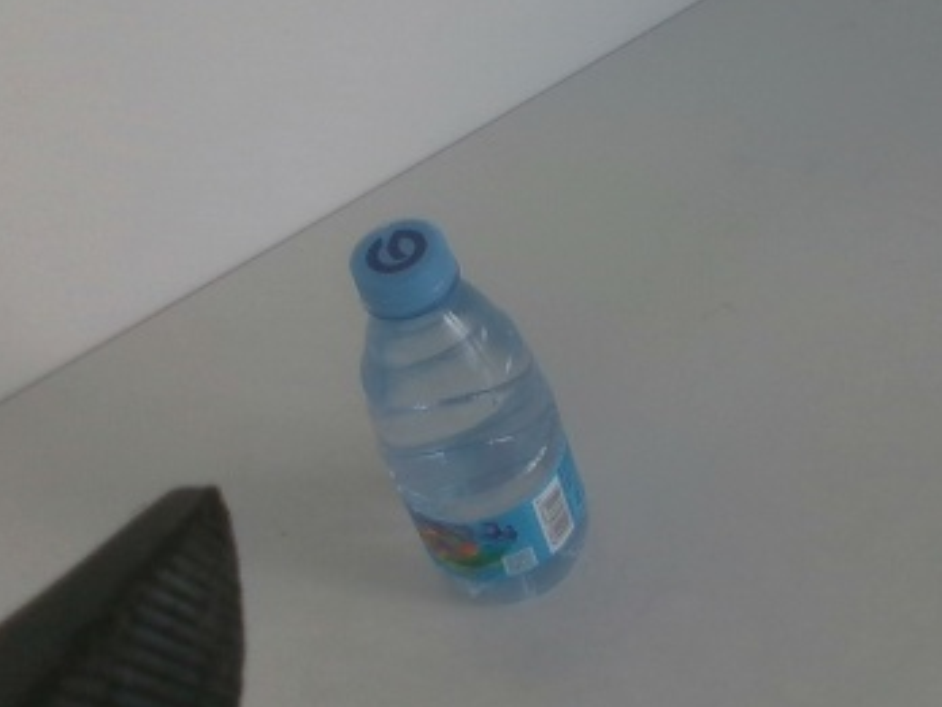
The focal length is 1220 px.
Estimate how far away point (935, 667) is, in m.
0.42
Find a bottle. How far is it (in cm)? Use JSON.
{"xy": [477, 434], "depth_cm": 41.6}
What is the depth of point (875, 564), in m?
0.46
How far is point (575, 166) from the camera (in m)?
0.70
